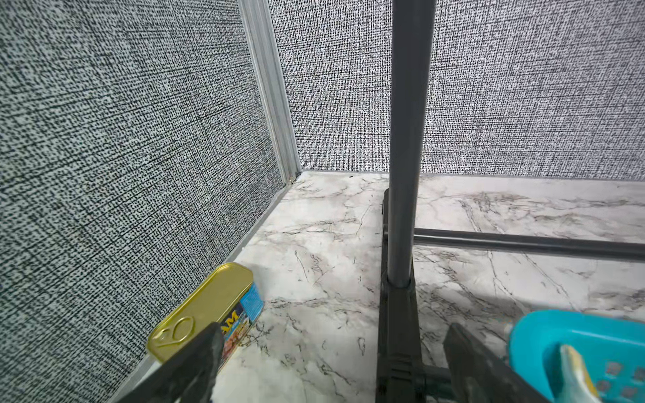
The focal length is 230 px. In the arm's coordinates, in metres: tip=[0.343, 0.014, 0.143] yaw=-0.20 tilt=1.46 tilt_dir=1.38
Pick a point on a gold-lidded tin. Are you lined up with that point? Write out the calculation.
Gold-lidded tin: at (205, 313)
Going straight down, the gripper lands: below the image
Offset right in the image ≈ -0.124 m
Offset up in the image ≈ 0.070 m
Image right, in the arm's axes = (cos(yaw), sin(yaw)) = (cos(-0.20), sin(-0.20)) = (0.980, -0.199)
Image up, in the arm's axes = (-sin(yaw), cos(yaw)) = (0.199, 0.980)
Move = offset right × image right + offset up × image up = -0.124 × (0.980, -0.199) + 0.070 × (0.199, 0.980) = (-0.108, 0.093) m
Target = tip + move = (0.343, 0.014) + (-0.108, 0.093) = (0.235, 0.107) m
Distance to move = √((-0.108)² + 0.093²) = 0.143 m
Lined up (within 0.02 m)? 0.143 ≥ 0.02, so no
